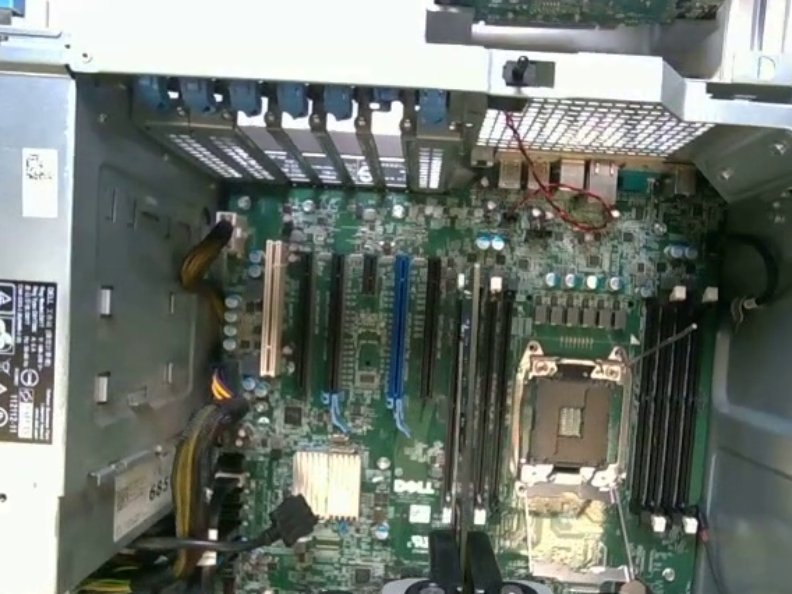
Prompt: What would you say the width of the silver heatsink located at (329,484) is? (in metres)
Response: 0.04 metres

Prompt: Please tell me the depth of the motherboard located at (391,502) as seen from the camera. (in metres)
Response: 0.37 metres

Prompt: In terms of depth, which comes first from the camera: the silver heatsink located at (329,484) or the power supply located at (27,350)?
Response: The power supply

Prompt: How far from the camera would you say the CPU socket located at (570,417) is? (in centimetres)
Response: 36 centimetres

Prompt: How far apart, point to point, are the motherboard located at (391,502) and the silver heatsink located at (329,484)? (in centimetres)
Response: 4 centimetres

